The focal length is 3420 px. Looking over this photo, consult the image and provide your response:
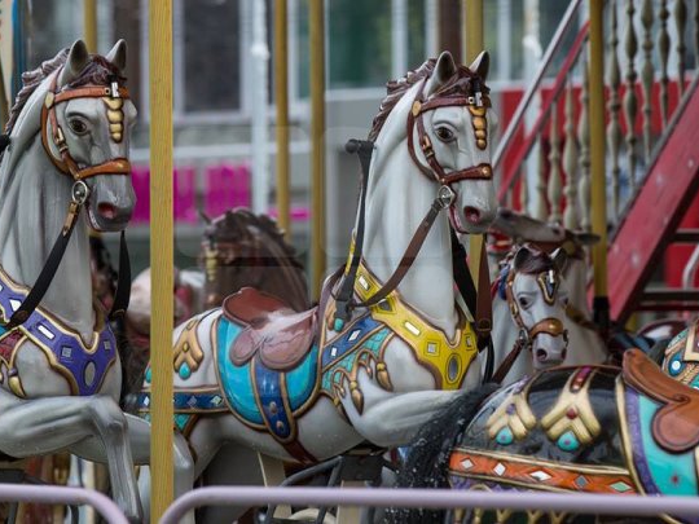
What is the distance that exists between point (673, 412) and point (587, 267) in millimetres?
9858

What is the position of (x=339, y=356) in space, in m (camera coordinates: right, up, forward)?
(-0.03, -0.30, 10.91)

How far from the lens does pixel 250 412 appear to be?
11.7 metres

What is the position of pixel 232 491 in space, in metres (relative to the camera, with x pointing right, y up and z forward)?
(-0.24, -0.47, 7.06)

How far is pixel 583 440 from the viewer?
7713 millimetres

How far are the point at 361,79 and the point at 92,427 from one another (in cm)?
3110

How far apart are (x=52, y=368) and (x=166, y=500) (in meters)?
1.32

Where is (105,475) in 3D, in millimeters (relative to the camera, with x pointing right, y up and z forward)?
(-1060, -928, 14849)

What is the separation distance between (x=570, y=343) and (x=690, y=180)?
3.37 m

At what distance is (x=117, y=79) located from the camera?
10.4m

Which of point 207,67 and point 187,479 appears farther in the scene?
point 207,67

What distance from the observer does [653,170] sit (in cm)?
1886

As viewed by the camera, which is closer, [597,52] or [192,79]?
[597,52]

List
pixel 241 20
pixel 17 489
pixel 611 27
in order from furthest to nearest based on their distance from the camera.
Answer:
pixel 241 20 > pixel 611 27 > pixel 17 489

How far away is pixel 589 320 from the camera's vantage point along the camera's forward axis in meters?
15.5

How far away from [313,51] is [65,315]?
677 centimetres

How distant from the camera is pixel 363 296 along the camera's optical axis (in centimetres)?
1086

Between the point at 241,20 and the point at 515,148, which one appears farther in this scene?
the point at 241,20

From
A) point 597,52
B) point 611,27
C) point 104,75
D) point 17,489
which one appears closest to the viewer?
point 17,489

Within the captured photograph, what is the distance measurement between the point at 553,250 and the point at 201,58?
97.2 feet

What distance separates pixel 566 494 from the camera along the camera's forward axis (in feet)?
22.3

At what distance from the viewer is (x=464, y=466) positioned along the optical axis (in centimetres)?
807

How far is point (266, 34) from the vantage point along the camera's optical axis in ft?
114
